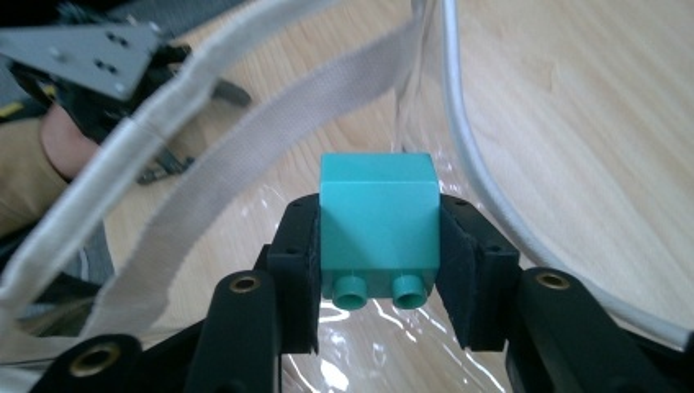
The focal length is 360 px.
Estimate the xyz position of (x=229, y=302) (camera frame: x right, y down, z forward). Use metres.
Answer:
(-0.021, 0.019, 0.063)

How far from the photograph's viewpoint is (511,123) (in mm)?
294

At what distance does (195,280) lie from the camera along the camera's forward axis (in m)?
0.30

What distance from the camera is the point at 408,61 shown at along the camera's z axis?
0.15 m

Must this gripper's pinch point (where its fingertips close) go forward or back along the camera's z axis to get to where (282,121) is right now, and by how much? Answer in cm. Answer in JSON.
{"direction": "forward", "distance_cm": 4.5}

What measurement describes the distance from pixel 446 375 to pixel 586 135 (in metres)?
0.21

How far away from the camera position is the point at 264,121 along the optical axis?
0.15 m

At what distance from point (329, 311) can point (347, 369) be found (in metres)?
0.04

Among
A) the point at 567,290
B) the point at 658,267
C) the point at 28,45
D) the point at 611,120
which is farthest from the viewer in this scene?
the point at 611,120

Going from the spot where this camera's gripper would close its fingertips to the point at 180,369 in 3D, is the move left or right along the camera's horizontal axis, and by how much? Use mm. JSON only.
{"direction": "left", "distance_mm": 38}

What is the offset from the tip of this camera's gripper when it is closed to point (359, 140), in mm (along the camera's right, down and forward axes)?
(3, -59, 202)

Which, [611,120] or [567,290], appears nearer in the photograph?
[567,290]

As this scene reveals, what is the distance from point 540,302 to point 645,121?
11.93 inches

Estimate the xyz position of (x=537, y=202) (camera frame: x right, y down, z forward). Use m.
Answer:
(0.148, 0.003, 0.272)

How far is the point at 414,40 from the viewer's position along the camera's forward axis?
0.14m

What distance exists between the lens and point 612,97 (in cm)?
28.5

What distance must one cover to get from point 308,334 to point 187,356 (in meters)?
0.02

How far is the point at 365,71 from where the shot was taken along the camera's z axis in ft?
0.49

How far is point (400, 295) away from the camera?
0.09 metres

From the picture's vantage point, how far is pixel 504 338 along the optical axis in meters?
0.08

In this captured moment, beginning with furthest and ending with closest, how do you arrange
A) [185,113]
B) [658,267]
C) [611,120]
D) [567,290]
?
[611,120] → [658,267] → [185,113] → [567,290]

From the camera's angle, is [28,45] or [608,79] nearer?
[28,45]

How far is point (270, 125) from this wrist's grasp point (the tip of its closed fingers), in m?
0.07

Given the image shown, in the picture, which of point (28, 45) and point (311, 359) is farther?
point (311, 359)

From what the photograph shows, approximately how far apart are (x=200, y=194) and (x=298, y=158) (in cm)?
17.4

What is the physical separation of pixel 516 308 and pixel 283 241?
1.96 inches

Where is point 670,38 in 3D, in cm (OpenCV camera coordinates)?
(26.6, -13.1, 29.0)
